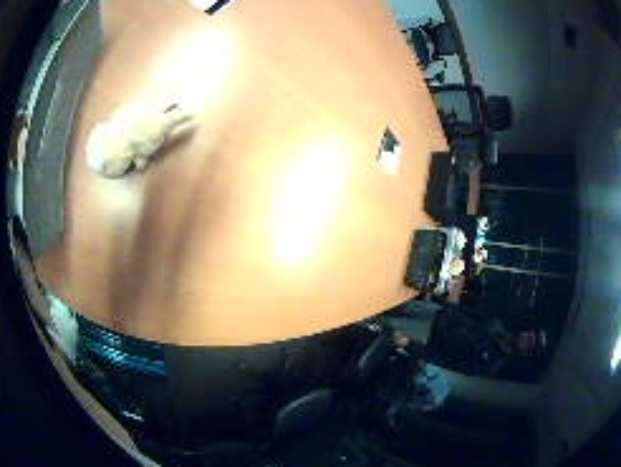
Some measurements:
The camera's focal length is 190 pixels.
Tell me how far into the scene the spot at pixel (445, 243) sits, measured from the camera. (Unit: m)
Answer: 1.064 m
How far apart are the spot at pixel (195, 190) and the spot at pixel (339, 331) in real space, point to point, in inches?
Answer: 84.1 in
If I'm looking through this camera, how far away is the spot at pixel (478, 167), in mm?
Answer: 1567 mm
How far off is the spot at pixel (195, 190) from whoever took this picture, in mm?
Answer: 313 mm
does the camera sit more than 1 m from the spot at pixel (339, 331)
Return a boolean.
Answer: true
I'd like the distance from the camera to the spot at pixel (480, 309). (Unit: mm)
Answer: 3369 mm
